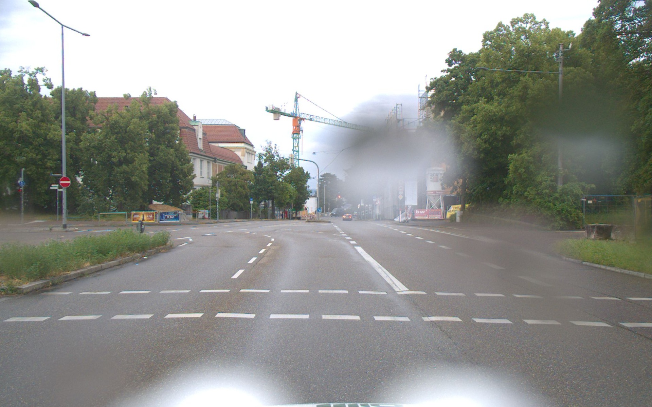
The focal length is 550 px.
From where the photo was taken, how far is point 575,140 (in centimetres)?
3920

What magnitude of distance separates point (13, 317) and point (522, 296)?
26.1 ft

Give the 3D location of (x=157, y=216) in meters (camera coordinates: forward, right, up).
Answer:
(51.44, -16.28, -1.43)

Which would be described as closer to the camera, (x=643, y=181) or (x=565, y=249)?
(x=565, y=249)

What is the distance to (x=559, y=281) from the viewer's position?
11.9 meters

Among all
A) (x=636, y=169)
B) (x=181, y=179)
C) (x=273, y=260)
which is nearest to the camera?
(x=273, y=260)

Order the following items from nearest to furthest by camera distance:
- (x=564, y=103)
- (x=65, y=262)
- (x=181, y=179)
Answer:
(x=65, y=262) → (x=564, y=103) → (x=181, y=179)

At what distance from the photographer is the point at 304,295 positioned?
359 inches

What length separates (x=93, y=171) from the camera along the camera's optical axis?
57.3 metres

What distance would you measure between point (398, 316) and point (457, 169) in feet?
127

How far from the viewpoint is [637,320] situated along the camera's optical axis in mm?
7693

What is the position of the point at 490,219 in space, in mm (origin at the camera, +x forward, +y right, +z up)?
(41653, 12087, -1389)

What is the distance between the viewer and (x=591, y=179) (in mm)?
40819

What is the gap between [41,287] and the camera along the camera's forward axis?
1000 centimetres

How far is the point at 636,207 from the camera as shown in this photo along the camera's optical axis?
78.8 ft

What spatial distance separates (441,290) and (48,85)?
171ft

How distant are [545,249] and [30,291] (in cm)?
1672

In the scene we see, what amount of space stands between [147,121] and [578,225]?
1721 inches

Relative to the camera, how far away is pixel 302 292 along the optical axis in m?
9.32

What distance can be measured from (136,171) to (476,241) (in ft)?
116

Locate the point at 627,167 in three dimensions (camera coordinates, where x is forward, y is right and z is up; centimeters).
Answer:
(2090, 1127, 120)

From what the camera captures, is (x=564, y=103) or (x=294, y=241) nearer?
(x=294, y=241)

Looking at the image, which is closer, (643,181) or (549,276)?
(549,276)
